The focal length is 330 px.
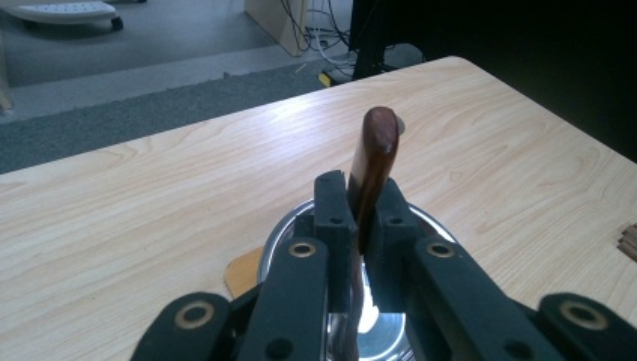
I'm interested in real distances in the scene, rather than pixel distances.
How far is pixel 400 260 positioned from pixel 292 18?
5.258ft

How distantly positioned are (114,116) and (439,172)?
1201mm

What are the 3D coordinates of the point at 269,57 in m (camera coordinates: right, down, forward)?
(-0.241, -0.592, 1.575)

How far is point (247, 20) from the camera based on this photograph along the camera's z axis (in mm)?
1807

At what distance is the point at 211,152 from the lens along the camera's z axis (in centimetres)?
30.7

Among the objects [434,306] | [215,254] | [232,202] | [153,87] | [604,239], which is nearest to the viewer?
[434,306]

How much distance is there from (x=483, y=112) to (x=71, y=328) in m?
0.469

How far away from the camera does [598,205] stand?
339 millimetres

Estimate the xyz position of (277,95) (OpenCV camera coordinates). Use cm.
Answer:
(-17.9, -35.9, 138.1)

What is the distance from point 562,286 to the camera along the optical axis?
26.6 cm

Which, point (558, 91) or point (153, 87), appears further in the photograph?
point (153, 87)

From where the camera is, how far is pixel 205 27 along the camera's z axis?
1680 mm

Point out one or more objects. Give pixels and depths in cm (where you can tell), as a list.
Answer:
- bowl [436,226]: 22.6 cm
- red-brown wooden spoon [376,142]

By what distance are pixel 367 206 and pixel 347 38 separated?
182.8 centimetres

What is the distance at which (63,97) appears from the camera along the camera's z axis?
3.873 ft

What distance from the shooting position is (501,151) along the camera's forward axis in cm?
37.6

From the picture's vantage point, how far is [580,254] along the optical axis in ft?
0.957

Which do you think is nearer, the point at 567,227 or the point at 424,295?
the point at 424,295
